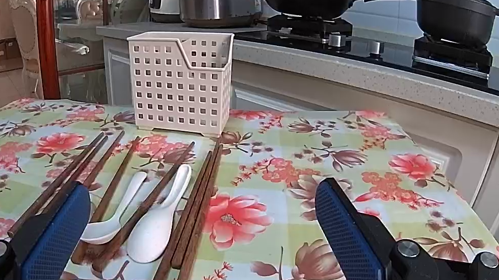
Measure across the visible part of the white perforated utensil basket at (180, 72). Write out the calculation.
Physical size ≈ 16.0 cm
Opposite edges: (178, 130), (180, 32)
Size in the image = √((180 − 178)² + (130 − 32)²) = 98 px
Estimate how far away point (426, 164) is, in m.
0.368
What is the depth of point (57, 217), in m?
0.086
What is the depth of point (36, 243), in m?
0.073
